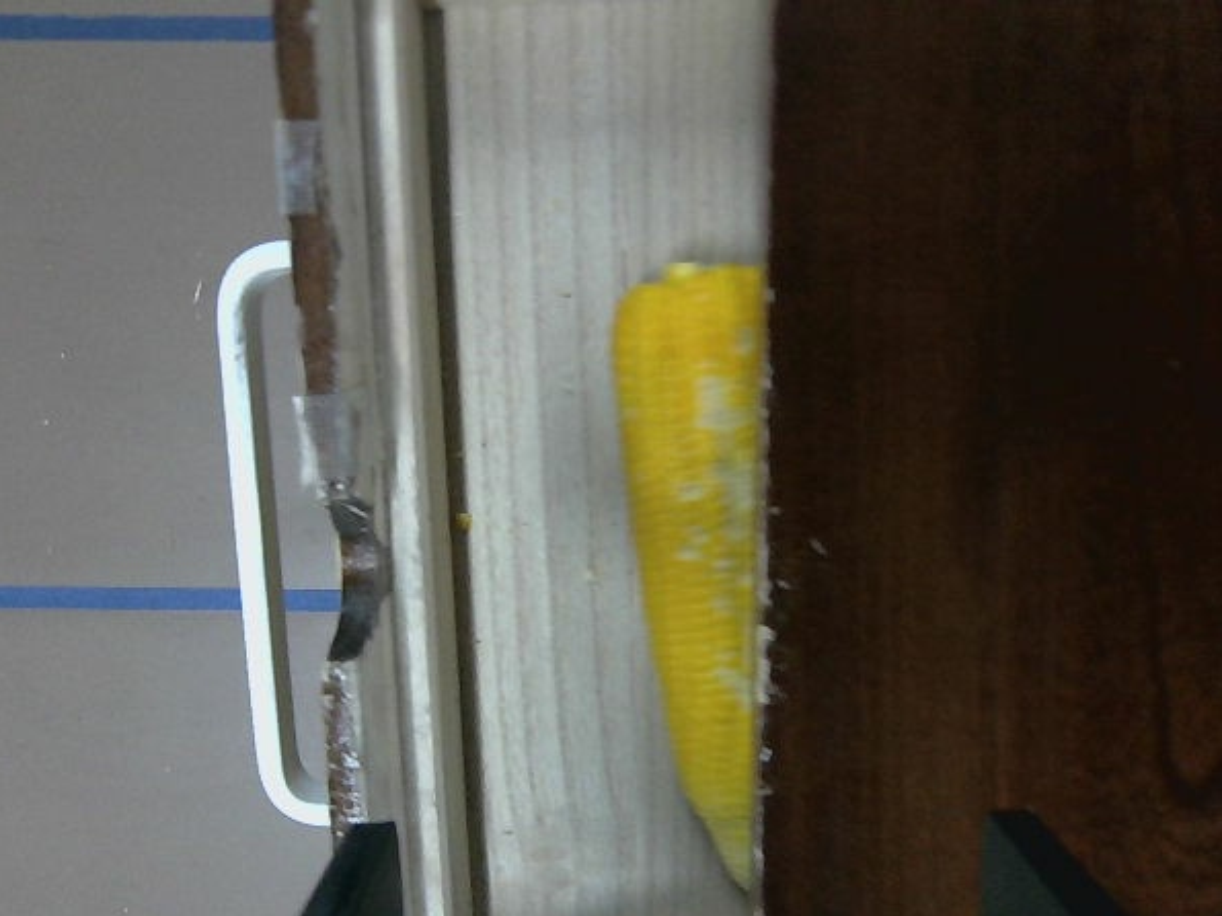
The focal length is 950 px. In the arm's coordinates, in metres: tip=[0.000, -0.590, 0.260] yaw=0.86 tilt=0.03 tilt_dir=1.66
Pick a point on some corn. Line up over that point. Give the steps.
Corn: pixel (689, 333)
Spot straight below the gripper: (645, 645)
Error right in the image ≈ 0.013 m
Error up in the image ≈ 0.093 m
Image right, in the arm's axes = (cos(yaw), sin(yaw)) = (cos(0.86), sin(0.86)) = (0.652, 0.758)
Image up, in the arm's axes = (-sin(yaw), cos(yaw)) = (-0.758, 0.652)
Move = error right × image right + error up × image up = 0.013 × (0.652, 0.758) + 0.093 × (-0.758, 0.652) = (-0.062, 0.070) m
New position = tip + move = (0.000, -0.590) + (-0.062, 0.070) = (-0.062, -0.520) m
Length of the move = √((-0.062)² + 0.070²) = 0.094 m
Lined up before moving (within 0.02 m)? 0.094 ≥ 0.02, so no
